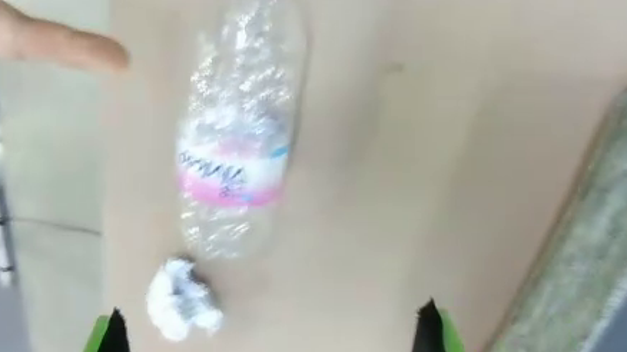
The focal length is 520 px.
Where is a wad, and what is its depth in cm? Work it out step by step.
Position in the image: (183, 301)
Opposite edges: (163, 266), (192, 330)
Size in pixels = √((192 - 163)² + (330 - 266)²) = 70 px
Physical size ≈ 4.9 cm
Depth = focal length · physical size / size in pixels = 520 · 4.9 / 70 = 36.4 cm
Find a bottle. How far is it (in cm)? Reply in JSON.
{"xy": [239, 123], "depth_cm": 24.5}
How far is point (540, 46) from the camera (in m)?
0.21
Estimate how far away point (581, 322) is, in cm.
17.9
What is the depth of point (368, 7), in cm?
23.6
